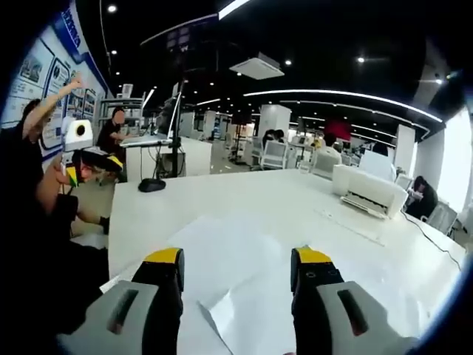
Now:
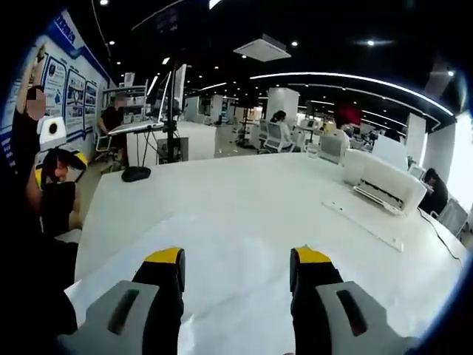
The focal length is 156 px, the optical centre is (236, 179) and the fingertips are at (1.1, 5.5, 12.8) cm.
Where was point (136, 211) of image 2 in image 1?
[160, 217]
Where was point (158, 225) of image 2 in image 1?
[184, 229]
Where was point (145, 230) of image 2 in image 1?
[171, 234]
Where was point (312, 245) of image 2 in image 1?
[311, 244]
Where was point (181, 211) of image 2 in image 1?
[198, 217]
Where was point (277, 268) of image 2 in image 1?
[283, 257]
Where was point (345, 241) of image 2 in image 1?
[335, 238]
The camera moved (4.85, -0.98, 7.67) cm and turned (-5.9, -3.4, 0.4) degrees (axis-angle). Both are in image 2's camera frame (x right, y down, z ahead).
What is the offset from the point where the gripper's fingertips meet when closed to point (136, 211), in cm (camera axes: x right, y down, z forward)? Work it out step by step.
Match in image 1: (160, 217)
Lens distortion: too large to triangulate
Depth ~ 27.5 cm
Right of the camera ~ -21.3 cm
Down from the camera ~ 6.6 cm
Offset = (right, down, depth) - fingertips = (-21.3, 6.6, 27.5) - (1.1, 5.5, 12.8) = (-22.4, 1.1, 14.7) cm
Would the fingertips close on that exact spot? no
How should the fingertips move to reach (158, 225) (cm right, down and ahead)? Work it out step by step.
Match in image 1: (184, 229)
Lens distortion: too large to triangulate
Depth ~ 25.0 cm
Right of the camera ~ -14.3 cm
Down from the camera ~ 8.4 cm
Offset = (right, down, depth) - fingertips = (-14.3, 8.4, 25.0) - (1.1, 5.5, 12.8) = (-15.4, 2.9, 12.2) cm
Would the fingertips close on that exact spot? no
